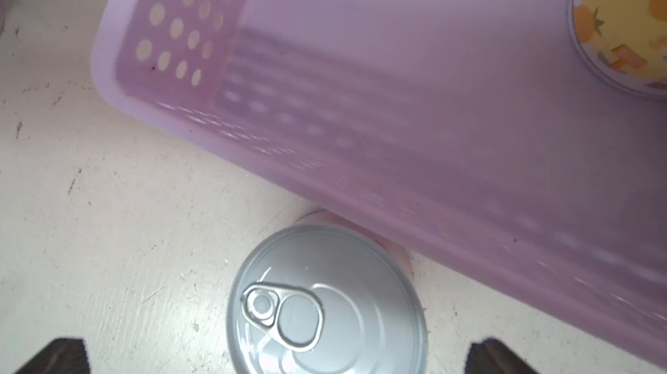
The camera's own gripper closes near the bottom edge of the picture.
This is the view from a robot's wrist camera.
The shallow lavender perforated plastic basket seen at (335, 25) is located 0.167 metres from the end effector's fingertips.
